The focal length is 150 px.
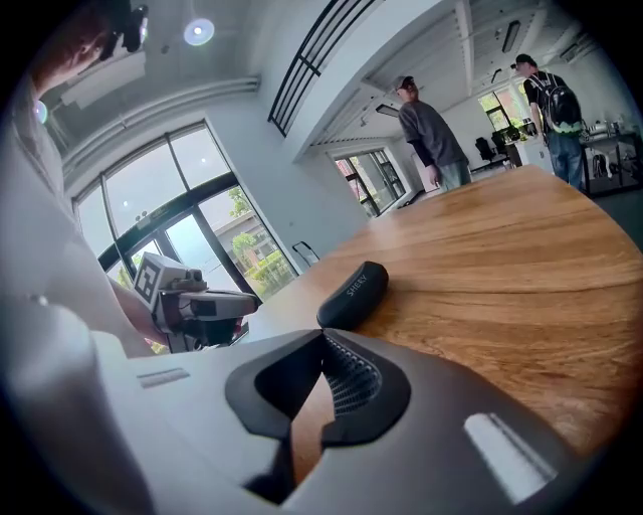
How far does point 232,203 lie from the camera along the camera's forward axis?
2543 millimetres

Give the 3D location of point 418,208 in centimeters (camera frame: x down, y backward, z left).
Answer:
(-21.8, -62.5, -44.2)

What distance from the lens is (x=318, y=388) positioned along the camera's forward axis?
0.162 metres

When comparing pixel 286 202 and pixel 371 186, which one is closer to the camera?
pixel 286 202

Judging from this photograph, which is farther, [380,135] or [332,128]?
[380,135]

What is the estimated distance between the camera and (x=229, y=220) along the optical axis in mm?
2512

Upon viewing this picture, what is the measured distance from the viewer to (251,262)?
2.658m

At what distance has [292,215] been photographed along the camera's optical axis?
105.98 inches

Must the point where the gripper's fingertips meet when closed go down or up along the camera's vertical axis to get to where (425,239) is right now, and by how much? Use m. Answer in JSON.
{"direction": "up", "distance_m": 0.093}

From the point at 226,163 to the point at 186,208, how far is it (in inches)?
45.07

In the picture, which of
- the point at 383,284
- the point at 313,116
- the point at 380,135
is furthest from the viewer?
the point at 380,135

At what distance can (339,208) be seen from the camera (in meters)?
3.163

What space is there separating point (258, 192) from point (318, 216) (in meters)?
1.209

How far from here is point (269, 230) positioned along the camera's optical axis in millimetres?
2643

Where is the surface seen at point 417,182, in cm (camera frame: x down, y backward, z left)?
(-279.1, -494.7, -358.9)

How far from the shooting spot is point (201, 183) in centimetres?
218.3

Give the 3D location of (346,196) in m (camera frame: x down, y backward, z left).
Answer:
(-1.336, -3.301, -0.509)

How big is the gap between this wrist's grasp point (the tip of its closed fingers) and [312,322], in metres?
0.231

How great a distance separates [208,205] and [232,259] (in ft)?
3.604

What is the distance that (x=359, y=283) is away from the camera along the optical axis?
245 mm

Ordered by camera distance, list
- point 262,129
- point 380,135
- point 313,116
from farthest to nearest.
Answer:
point 380,135 > point 262,129 > point 313,116

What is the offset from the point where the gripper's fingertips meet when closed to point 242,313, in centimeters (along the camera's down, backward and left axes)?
(1.5, -5.2, 8.8)

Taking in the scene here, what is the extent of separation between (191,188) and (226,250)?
1351mm

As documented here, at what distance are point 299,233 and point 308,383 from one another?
8.898 feet

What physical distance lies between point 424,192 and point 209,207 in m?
6.528

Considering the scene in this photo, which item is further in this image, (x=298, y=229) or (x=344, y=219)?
(x=344, y=219)

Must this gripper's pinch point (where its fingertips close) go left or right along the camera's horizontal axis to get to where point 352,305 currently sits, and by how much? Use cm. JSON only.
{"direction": "right", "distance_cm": 5.1}
